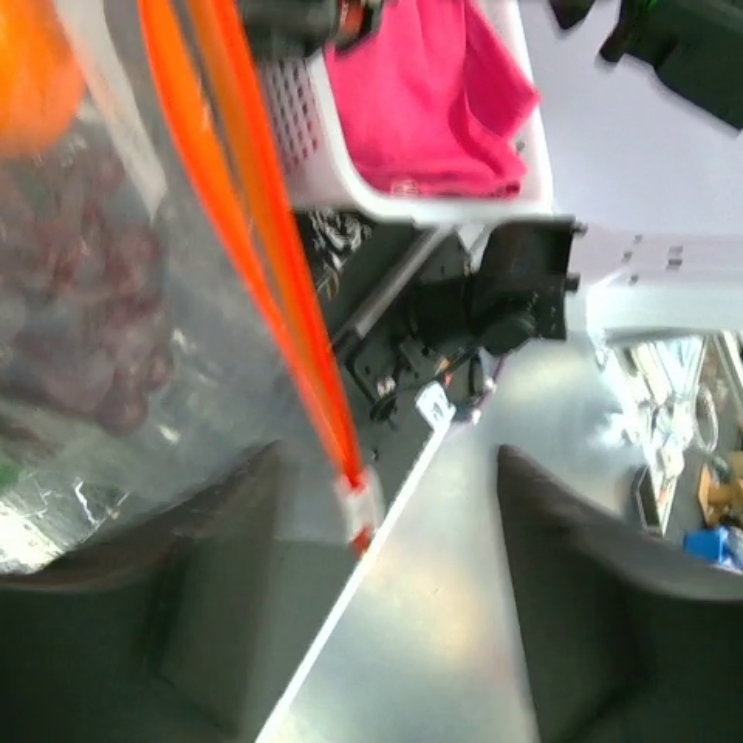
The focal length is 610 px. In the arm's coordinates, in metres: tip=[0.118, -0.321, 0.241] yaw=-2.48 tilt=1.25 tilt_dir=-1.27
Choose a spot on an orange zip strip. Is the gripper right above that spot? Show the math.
Orange zip strip: at (297, 333)
Spot straight below the gripper: (54, 482)
Offset right in the picture ≈ -0.027 m (measured parallel to the ground, though from here the point appears right of the landing spot)
Offset up in the picture ≈ 0.026 m
Picture right, in the arm's axes = (cos(yaw), sin(yaw)) = (cos(-2.48), sin(-2.48)) = (-0.789, -0.614)
Picture up, in the arm's axes = (-sin(yaw), cos(yaw)) = (0.614, -0.789)
Move = offset right * picture right + offset up * picture up = -0.027 * (-0.789, -0.614) + 0.026 * (0.614, -0.789) = (0.037, -0.004) m
Goal = tip + move = (0.118, -0.321) + (0.037, -0.004) = (0.155, -0.325) m
Distance to move = sqrt(0.037^2 + (-0.004)^2) = 0.037 m
Lined up (within 0.02 m)? 0.037 >= 0.02, so no
